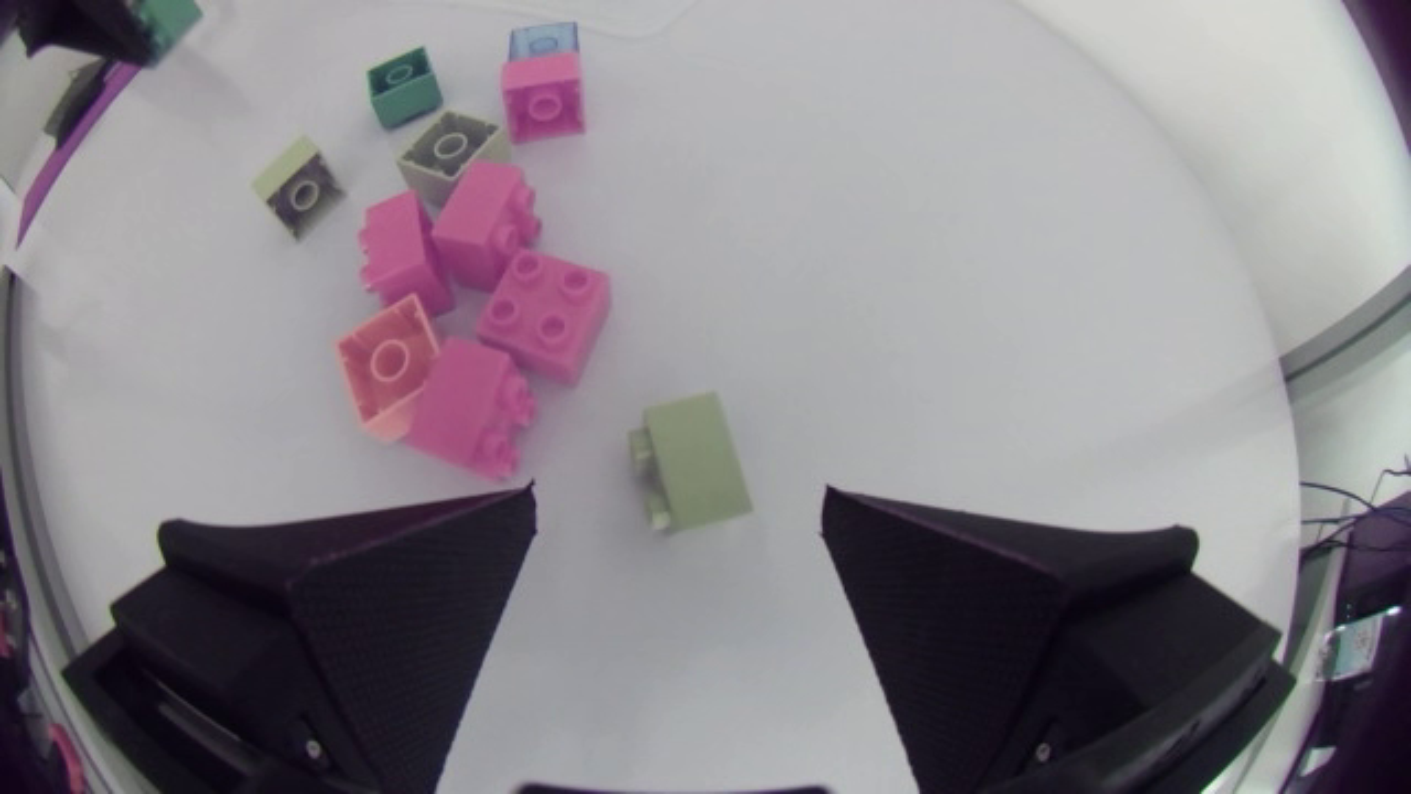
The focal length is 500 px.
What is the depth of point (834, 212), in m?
0.19
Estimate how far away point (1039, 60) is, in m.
0.29
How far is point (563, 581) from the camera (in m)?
0.13
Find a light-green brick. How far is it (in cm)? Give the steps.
Position in the image: (695, 459)
Opposite edges: (668, 404), (704, 522)
Size in pixels = √((704 − 668)² + (522 − 404)²) = 123 px
True size ≈ 3.0 cm
Depth = focal length × true size ÷ size in pixels = 500 × 3.0 ÷ 123 = 12.2 cm
